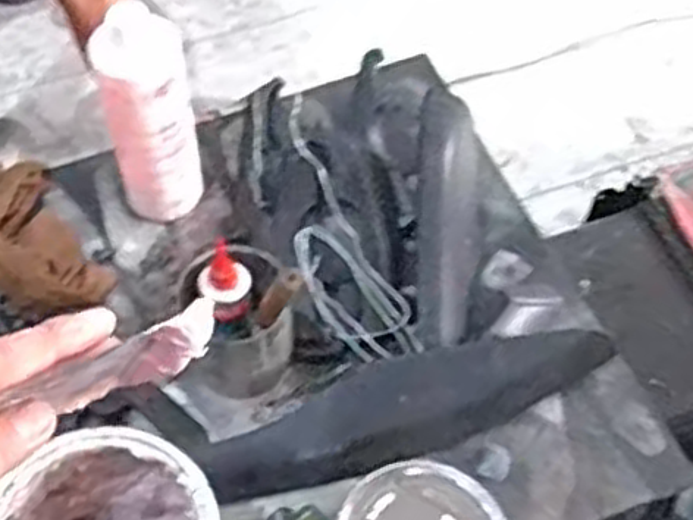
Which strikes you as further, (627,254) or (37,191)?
(627,254)

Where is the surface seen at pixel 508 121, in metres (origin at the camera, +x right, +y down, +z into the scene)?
(0.359, -0.306, 2.260)

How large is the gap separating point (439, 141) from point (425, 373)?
28.9 centimetres

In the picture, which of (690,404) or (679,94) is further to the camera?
(679,94)

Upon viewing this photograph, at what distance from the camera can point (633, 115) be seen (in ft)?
7.643

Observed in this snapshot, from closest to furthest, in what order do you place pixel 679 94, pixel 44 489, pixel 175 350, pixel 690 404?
pixel 175 350
pixel 44 489
pixel 690 404
pixel 679 94

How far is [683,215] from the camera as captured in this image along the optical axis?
148.0cm

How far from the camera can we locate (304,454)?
913mm

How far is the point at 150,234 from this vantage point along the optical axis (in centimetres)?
110.4

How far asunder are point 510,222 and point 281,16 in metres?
1.409

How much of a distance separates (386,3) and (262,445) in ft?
5.707

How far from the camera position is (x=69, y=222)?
111.1cm

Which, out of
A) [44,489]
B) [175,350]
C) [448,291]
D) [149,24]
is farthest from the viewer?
[448,291]

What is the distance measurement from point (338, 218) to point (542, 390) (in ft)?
0.914

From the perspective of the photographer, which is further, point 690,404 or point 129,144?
point 690,404

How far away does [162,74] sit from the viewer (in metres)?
0.953

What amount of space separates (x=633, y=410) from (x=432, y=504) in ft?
0.789

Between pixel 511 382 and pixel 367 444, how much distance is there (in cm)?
15.3

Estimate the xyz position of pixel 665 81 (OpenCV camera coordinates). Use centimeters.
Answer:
(74.9, -41.7, 240.8)

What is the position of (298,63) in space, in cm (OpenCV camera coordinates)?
(-10.8, -44.2, 229.5)

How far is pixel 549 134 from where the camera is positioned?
224.4 centimetres

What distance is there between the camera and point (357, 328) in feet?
3.339

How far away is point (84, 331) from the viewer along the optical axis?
0.378m
